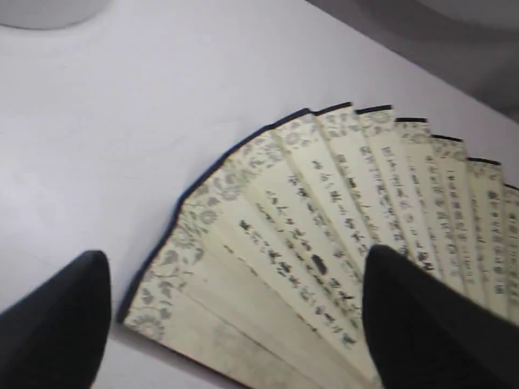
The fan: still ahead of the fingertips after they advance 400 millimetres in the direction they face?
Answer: No
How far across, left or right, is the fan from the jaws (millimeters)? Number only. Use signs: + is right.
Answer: +88
